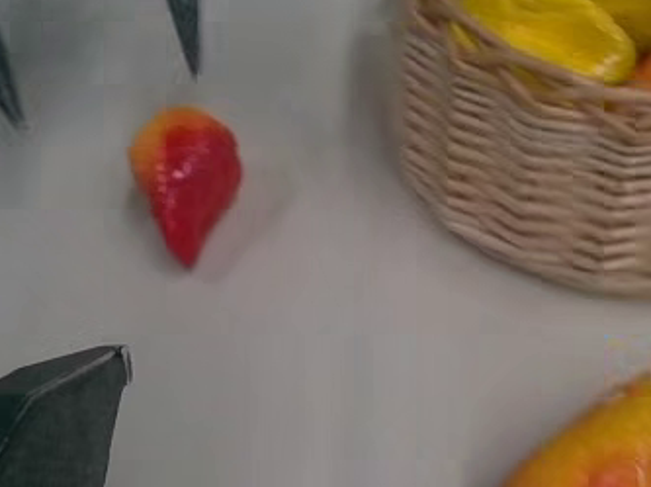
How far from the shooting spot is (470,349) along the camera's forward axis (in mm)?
314

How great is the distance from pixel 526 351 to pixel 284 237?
0.397ft

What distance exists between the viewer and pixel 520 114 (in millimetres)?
280

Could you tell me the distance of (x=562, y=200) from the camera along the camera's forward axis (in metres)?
0.29

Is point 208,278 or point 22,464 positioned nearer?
point 22,464

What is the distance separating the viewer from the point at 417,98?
0.32 m

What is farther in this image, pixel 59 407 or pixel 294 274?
pixel 294 274

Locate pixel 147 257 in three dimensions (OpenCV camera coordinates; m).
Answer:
(-0.081, 0.007, 0.357)

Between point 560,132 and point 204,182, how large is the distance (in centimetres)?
14.2

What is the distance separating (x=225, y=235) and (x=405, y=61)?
0.11 m

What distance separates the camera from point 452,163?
0.32 meters

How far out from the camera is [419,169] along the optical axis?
350 mm

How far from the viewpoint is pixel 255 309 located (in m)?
0.34

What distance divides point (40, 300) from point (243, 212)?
100 mm

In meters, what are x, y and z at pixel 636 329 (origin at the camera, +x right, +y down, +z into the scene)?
(0.129, 0.036, 0.317)

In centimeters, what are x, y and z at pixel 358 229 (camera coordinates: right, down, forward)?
(1.5, -0.6, 36.0)

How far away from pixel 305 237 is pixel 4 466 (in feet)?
0.97

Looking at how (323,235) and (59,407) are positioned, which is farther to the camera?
(323,235)

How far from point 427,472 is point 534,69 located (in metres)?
0.15

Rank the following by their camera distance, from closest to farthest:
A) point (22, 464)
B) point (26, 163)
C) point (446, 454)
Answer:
point (22, 464), point (446, 454), point (26, 163)

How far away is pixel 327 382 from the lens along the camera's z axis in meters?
0.31

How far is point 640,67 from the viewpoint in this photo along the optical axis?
1.176 feet

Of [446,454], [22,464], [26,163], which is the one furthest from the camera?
[26,163]
